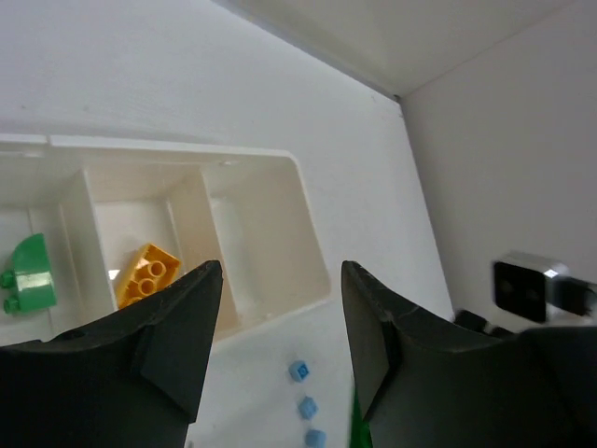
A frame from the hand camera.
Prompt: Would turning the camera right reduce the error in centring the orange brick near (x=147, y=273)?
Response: no

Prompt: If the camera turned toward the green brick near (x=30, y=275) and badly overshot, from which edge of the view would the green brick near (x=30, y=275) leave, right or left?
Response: right

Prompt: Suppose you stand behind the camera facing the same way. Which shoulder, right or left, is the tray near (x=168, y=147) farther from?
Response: right

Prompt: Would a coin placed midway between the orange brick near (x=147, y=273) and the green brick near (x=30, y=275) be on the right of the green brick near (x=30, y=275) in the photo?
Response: yes

